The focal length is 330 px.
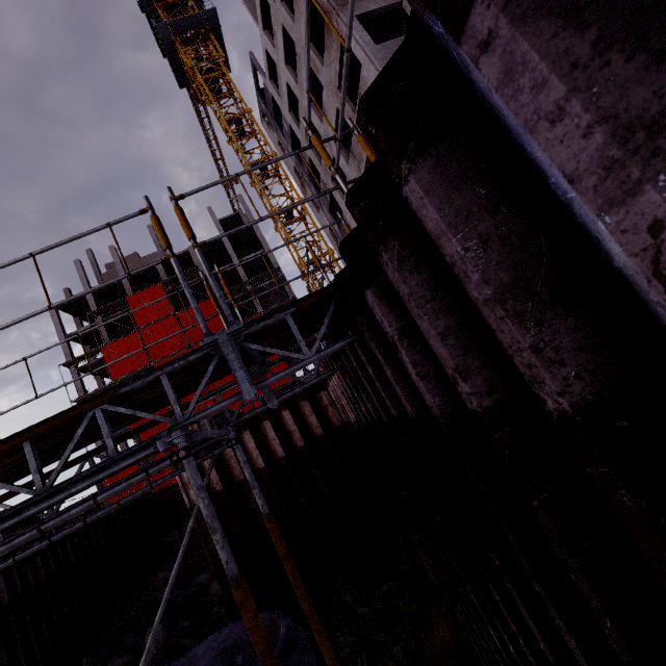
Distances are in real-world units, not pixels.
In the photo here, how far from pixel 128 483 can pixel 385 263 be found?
2.17 meters

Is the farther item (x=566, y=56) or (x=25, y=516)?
(x=25, y=516)

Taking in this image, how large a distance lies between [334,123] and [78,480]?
25363 millimetres

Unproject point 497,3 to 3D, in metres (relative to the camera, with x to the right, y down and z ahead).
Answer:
(0.32, -0.63, 0.64)

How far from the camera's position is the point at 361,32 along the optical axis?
54.1 feet

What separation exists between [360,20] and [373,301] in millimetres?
22595

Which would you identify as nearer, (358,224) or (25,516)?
(358,224)

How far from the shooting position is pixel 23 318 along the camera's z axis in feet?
8.29

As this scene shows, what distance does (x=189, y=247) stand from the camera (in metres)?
39.0

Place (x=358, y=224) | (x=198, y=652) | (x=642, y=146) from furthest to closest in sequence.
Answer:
(x=198, y=652), (x=358, y=224), (x=642, y=146)

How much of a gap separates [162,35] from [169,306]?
24230 mm

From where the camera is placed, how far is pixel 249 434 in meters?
7.66

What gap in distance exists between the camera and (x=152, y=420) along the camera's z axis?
3740 millimetres

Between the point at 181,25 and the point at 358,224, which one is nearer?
the point at 358,224

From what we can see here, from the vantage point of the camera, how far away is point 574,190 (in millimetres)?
664

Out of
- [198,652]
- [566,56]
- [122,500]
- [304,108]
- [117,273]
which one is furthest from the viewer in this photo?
[117,273]

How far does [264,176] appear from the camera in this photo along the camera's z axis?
88.7ft

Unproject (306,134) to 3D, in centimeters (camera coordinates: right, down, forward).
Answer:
(-224, -1671, 2806)

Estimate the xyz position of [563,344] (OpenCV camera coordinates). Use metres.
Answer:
(0.65, 0.03, 0.94)

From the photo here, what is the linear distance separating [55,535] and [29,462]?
5.89 ft

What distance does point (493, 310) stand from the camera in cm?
106

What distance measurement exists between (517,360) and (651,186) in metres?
0.61

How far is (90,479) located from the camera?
7.21ft
